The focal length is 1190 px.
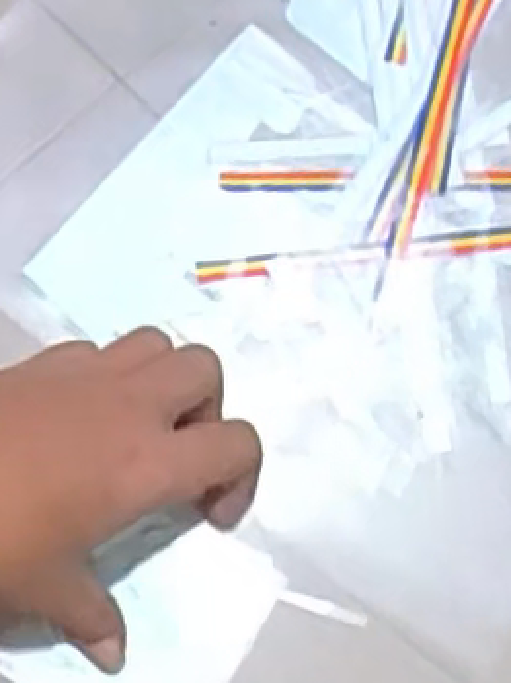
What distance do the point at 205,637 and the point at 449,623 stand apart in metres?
0.102

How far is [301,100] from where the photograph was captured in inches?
22.21

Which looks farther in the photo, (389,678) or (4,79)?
(4,79)

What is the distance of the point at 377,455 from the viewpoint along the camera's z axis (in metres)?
0.527

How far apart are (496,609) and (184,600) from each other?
0.430 ft

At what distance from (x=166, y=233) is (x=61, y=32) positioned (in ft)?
0.386

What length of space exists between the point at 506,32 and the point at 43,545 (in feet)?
1.127

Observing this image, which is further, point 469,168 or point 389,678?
point 469,168

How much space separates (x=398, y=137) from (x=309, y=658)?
23.7 cm

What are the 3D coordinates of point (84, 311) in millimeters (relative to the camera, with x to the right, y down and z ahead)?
(-77, -14, 538)

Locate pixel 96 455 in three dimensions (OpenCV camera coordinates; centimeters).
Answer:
(-5.7, 4.0, 43.0)

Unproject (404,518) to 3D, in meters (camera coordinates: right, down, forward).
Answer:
(0.064, 0.075, 0.522)

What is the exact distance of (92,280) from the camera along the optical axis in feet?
1.764

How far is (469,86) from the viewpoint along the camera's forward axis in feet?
1.869

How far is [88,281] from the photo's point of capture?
21.18 inches

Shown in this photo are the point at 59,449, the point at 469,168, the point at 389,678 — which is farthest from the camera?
the point at 469,168

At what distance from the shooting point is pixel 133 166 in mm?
554

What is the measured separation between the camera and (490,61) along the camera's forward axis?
575 millimetres

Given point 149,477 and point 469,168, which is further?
point 469,168

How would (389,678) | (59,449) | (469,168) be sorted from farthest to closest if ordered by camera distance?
(469,168) → (389,678) → (59,449)

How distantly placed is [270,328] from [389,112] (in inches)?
4.78

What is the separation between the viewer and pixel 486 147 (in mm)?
563

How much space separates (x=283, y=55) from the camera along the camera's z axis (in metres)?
0.572
